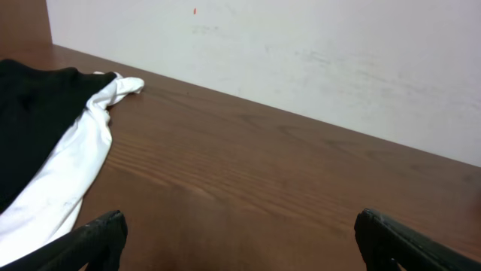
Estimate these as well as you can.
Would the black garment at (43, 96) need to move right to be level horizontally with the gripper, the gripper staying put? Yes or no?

yes

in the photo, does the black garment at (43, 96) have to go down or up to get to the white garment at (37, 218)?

down

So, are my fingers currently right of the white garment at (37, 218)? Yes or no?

yes

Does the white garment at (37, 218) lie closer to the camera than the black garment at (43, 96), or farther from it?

closer

